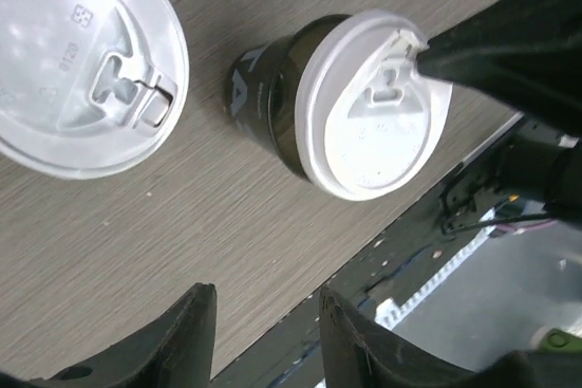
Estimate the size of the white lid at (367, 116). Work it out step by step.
Actual span ≈ 8.6 cm
Edge pixels: (341, 197), (401, 17)
Span in pixels = √((401 - 341)² + (197 - 17)²) = 190 px
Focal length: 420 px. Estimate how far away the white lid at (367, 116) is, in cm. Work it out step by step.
Depth = focal length × actual span / span in pixels = 420 × 8.6 / 190 = 19.0 cm
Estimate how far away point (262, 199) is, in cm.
33.3
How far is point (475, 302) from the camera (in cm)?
56.0
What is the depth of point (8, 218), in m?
0.247
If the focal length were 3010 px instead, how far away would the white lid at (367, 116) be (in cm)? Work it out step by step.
Depth = focal length × actual span / span in pixels = 3010 × 8.6 / 190 = 136.2 cm
